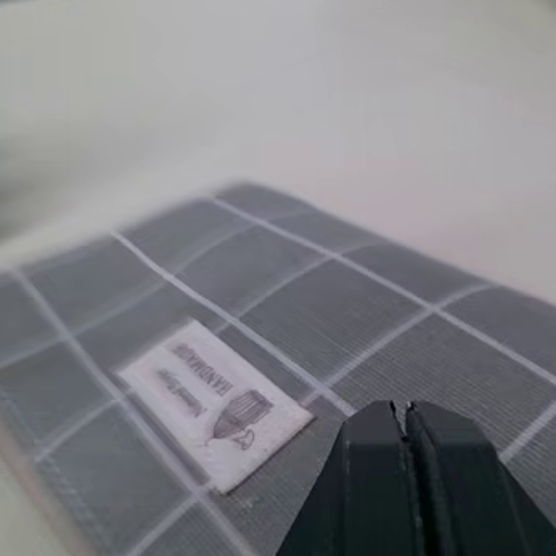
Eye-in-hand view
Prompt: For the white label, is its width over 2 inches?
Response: No

